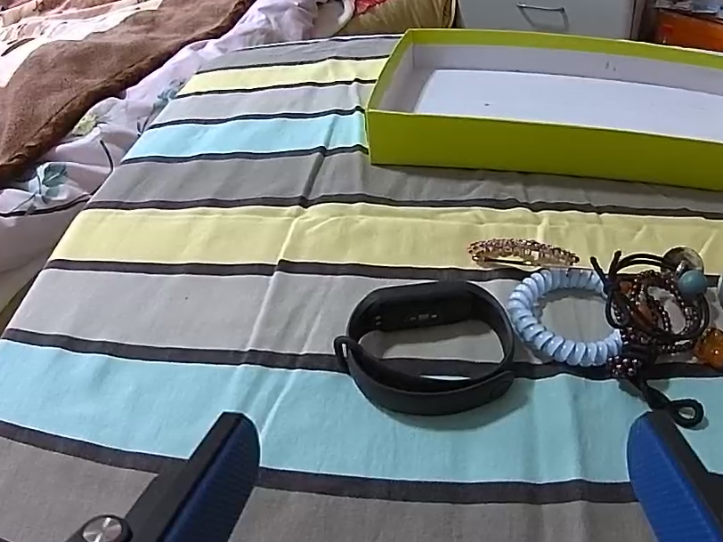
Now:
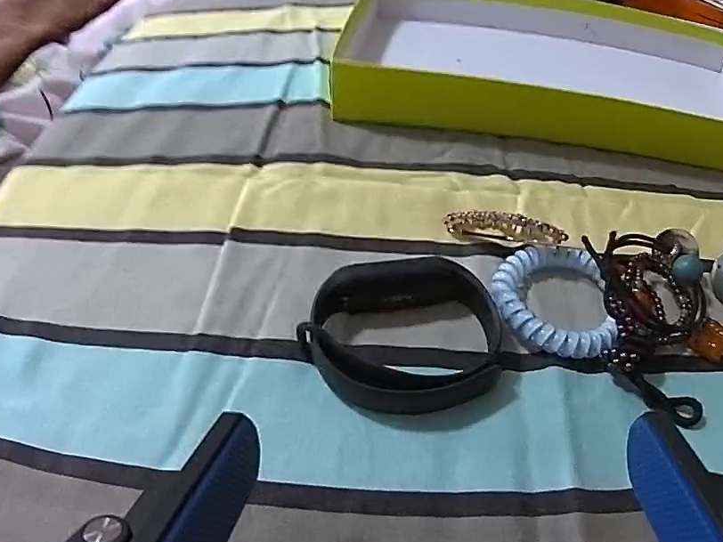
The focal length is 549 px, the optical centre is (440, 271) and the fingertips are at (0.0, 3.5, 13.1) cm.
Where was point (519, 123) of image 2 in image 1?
[542, 159]
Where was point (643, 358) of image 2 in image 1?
[645, 364]
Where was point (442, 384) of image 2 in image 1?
[458, 387]
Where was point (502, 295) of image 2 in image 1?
[517, 311]
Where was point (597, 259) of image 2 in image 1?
[604, 278]
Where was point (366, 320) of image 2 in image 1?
[398, 336]
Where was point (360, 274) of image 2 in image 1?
[389, 296]
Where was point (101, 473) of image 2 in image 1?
[159, 466]
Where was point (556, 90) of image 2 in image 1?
[576, 127]
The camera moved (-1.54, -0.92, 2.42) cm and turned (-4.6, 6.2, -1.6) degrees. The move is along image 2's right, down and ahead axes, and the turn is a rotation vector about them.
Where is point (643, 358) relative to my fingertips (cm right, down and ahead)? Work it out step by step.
Match in image 1: (645, 364)
Lens distortion: small
Corrected for the turn = (645, 364) rotated by (4.6, -6.2, 1.6) degrees = (576, 321)
Disparity in x = 576 - 643 = -67 px
Pixels from centre = 576 - 440 = 136 px
Depth = (focal length * move right - pixels from centre * move ahead) / disparity = (549 * (-1.54) - 136 * 2.42) / (-67) = (-845.46 - 329.12) / (-67) = -1174.58 / (-67) = 17.5 cm
Right of the camera: about 6.9 cm
Down from the camera: about 2.9 cm
Offset = (right, down, depth) - fingertips = (6.9, 2.9, 17.5) - (0.0, 3.5, 13.1) = (6.9, -0.6, 4.4) cm
Between the fingers? no
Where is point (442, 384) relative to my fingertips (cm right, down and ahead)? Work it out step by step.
Match in image 1: (458, 387)
Lens distortion: small
Corrected for the turn = (458, 387) rotated by (4.6, -6.2, 1.6) degrees = (396, 341)
Disparity in x = 396 - 442 = -46 px
Pixels from centre = 396 - 440 = -44 px
Depth = (focal length * move right - pixels from centre * move ahead) / disparity = (549 * (-1.54) - (-44) * 2.42) / (-46) = (-845.46 - (-106.48)) / (-46) = -738.98 / (-46) = 16.1 cm
Right of the camera = (x - centre x) * depth / focal length = (442 - 440) * 16.1 / 549 = 0.1 cm
Down from the camera = (y - centre y) * depth / focal length = (384 - 271) * 16.1 / 549 = 3.3 cm
Offset = (right, down, depth) - fingertips = (0.1, 3.3, 16.1) - (0.0, 3.5, 13.1) = (0.1, -0.2, 3.0) cm
Between the fingers? no
